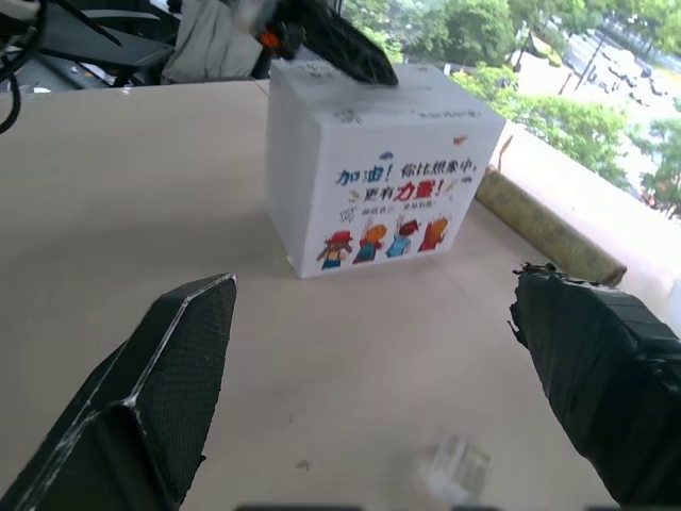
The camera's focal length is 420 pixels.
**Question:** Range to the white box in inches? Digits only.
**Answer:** 11.6

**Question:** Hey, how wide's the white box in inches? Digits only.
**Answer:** 7.2

